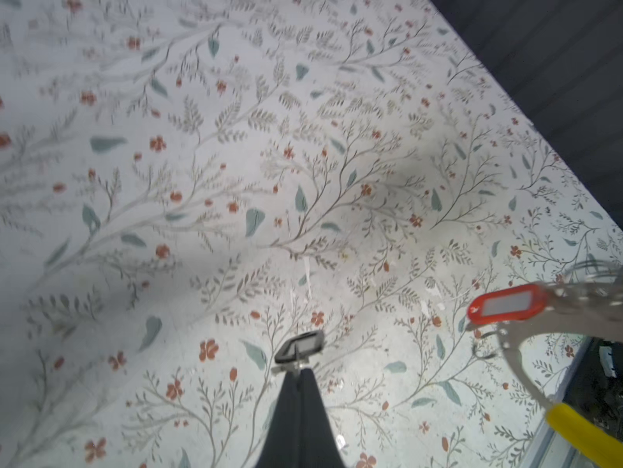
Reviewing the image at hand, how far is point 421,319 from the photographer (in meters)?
0.30

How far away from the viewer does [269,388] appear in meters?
0.23

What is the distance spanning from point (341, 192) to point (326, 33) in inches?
10.43

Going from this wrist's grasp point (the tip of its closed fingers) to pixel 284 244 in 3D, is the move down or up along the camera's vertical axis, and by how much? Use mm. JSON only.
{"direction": "up", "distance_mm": 41}

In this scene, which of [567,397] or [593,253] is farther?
[593,253]

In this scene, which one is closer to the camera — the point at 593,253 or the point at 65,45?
the point at 65,45

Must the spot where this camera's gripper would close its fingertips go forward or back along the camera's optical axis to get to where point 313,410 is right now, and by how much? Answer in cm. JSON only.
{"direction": "back", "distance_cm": 2.1}

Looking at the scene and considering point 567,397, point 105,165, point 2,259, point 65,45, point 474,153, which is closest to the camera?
point 2,259

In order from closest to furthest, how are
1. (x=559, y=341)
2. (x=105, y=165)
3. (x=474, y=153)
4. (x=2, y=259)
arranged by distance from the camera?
1. (x=2, y=259)
2. (x=105, y=165)
3. (x=559, y=341)
4. (x=474, y=153)

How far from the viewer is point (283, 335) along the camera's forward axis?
0.812ft

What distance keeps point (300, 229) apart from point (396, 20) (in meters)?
0.45

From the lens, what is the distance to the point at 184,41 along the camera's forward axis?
0.32m

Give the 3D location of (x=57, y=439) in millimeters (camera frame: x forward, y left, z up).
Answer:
(174, 179, -135)

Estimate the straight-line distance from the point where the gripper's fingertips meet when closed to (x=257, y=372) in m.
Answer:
0.16

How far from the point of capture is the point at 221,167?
28.2 centimetres

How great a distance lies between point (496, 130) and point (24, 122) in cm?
63.9

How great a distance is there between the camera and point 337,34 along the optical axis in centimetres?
42.2

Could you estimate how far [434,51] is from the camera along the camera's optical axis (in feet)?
1.62

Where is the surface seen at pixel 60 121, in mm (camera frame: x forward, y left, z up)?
(243, 245, 102)

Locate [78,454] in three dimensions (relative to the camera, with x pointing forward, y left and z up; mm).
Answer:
(176, 165, -146)

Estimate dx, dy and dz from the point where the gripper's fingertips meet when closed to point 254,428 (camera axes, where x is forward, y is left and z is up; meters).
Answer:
(0.122, 0.042, -0.100)

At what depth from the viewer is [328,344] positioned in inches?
10.19

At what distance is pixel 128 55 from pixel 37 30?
0.286ft

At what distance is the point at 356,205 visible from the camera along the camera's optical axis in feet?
1.06

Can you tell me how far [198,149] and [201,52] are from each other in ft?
0.45

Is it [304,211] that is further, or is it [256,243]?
[304,211]

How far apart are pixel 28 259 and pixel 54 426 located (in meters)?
0.12
